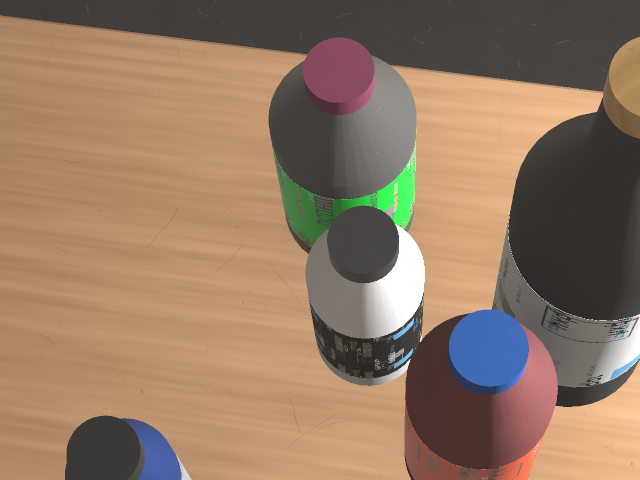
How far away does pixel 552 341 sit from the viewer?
2.324 ft

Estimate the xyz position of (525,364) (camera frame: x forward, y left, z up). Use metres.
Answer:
(0.618, -0.077, -0.047)

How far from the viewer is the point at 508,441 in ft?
2.16

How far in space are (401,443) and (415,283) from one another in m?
0.12

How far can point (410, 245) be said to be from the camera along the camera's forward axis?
72.0cm

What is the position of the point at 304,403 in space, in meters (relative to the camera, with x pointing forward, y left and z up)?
(0.812, 0.008, -0.080)

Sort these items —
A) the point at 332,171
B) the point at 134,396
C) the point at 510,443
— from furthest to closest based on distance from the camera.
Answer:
the point at 134,396 > the point at 332,171 > the point at 510,443

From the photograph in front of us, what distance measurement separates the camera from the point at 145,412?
81.4 centimetres

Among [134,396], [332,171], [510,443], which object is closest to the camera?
[510,443]

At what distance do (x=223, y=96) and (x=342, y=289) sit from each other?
200mm

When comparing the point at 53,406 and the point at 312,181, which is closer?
the point at 312,181

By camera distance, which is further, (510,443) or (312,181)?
(312,181)

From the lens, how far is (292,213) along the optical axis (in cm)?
79.6

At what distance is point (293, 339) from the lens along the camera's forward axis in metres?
0.82

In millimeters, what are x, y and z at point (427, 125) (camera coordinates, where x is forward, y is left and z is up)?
(857, -56, 60)

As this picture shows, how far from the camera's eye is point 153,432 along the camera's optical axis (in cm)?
70.1

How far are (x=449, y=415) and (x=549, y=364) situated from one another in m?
0.05

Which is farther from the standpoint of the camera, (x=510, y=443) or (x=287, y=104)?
(x=287, y=104)

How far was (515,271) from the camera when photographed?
67.9cm

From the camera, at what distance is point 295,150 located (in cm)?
72.3

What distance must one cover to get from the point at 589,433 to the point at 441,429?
164mm

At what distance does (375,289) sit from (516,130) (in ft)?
0.62

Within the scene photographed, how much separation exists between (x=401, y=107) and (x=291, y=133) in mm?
50
